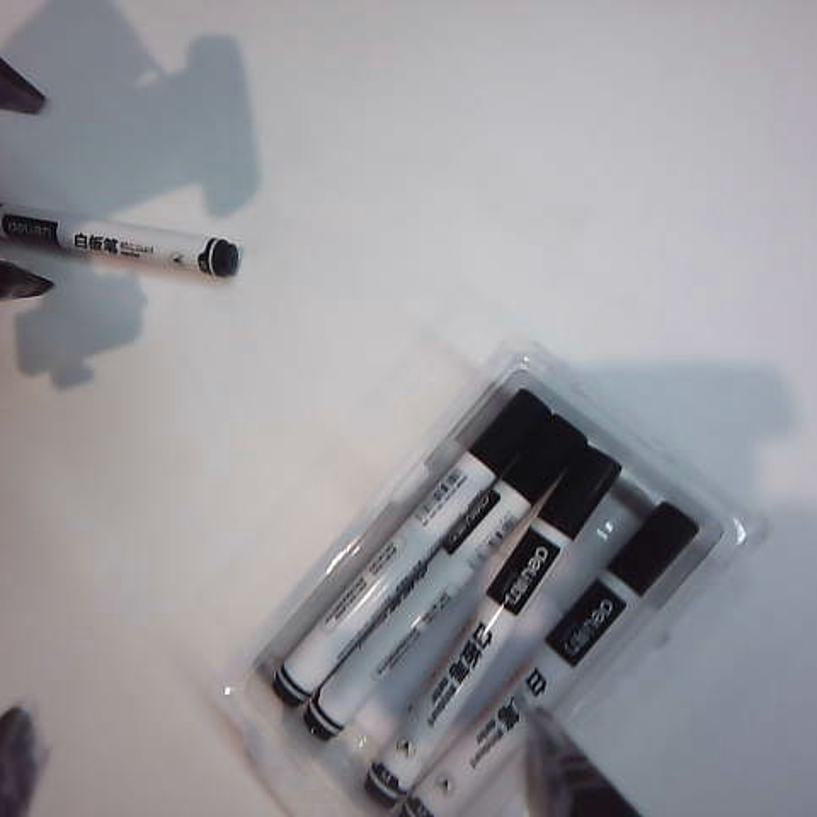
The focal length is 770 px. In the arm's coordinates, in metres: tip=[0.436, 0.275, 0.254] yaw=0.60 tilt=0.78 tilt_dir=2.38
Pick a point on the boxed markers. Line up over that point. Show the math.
Boxed markers: pixel (450, 579)
Where the gripper would land: (432, 619)
Gap right in the picture ≈ 0.006 m
Gap up in the picture ≈ 0.014 m
Picture right, in the arm's axes = (cos(yaw), sin(yaw)) = (cos(0.60), sin(0.60)) = (0.825, 0.565)
Picture up, in the arm's axes = (-sin(yaw), cos(yaw)) = (-0.565, 0.825)
Move = gap right · picture right + gap up · picture up = 0.006 · (0.825, 0.565) + 0.014 · (-0.565, 0.825) = (-0.003, 0.015) m
New position = tip + move = (0.436, 0.275) + (-0.003, 0.015) = (0.433, 0.290) m
Length of the move = √((-0.003)² + 0.015²) = 0.015 m
Lined up already (within 0.02 m)? 0.015 < 0.02, so yes
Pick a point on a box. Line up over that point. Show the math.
Box: pixel (615, 508)
Where the gripper would land: (432, 619)
Gap right in the picture ≈ 0.064 m
Gap up in the picture ≈ 0.040 m
Picture right, in the arm's axes = (cos(yaw), sin(yaw)) = (cos(0.60), sin(0.60)) = (0.825, 0.565)
Picture up, in the arm's axes = (-sin(yaw), cos(yaw)) = (-0.565, 0.825)
Move = gap right · picture right + gap up · picture up = 0.064 · (0.825, 0.565) + 0.040 · (-0.565, 0.825) = (0.030, 0.069) m
New position = tip + move = (0.436, 0.275) + (0.030, 0.069) = (0.466, 0.344) m
Length of the move = √(0.030² + 0.069²) = 0.075 m
Lined up already (within 0.02 m)? 0.075 ≥ 0.02, so no
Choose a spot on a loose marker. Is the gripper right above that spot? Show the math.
Loose marker: pixel (85, 240)
Where the gripper would land: (432, 619)
Gap right in the picture ≈ -0.150 m
Gap up in the picture ≈ 0.153 m
Picture right, in the arm's axes = (cos(yaw), sin(yaw)) = (cos(0.60), sin(0.60)) = (0.825, 0.565)
Picture up, in the arm's axes = (-sin(yaw), cos(yaw)) = (-0.565, 0.825)
Move = gap right · picture right + gap up · picture up = -0.150 · (0.825, 0.565) + 0.153 · (-0.565, 0.825) = (-0.210, 0.041) m
New position = tip + move = (0.436, 0.275) + (-0.210, 0.041) = (0.226, 0.316) m
Length of the move = √((-0.210)² + 0.041²) = 0.214 m
Lined up (within 0.02 m)? 0.214 ≥ 0.02, so no
